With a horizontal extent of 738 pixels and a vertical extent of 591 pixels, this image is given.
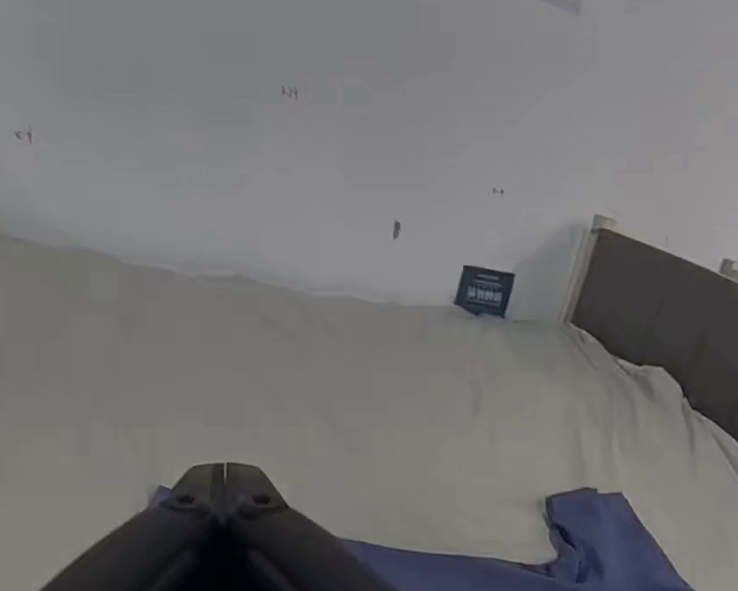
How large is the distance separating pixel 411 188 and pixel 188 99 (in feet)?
1.977

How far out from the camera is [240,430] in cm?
58.5

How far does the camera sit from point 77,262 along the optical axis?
0.936m

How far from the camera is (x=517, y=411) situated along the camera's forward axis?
0.834 metres

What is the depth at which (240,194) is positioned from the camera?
1166mm

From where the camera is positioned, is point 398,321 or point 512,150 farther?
point 512,150

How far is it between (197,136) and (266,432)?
790 mm

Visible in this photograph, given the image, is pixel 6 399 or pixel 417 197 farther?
pixel 417 197

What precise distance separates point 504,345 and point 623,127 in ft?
2.733

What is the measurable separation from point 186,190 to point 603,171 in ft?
4.008

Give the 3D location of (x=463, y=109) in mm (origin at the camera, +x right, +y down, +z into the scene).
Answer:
(266, -475, 1254)

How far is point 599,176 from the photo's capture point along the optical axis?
1.438m

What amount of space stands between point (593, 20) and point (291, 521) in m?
1.618

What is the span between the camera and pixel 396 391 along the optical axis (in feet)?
2.635

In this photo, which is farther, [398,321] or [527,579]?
[398,321]

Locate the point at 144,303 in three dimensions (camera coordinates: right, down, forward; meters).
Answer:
(-0.408, 0.018, 0.852)

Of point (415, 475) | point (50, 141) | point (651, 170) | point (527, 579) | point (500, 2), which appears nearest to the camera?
point (527, 579)

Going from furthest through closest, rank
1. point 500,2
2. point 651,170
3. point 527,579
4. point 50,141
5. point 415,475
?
point 651,170
point 500,2
point 50,141
point 415,475
point 527,579

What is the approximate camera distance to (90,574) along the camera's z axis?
62 millimetres

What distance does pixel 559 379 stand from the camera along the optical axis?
1.008 m

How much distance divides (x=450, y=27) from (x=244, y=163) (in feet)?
2.109

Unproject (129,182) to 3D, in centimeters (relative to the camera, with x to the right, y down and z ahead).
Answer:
(-56.7, -27.3, 107.9)

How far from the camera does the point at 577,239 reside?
148.2 cm
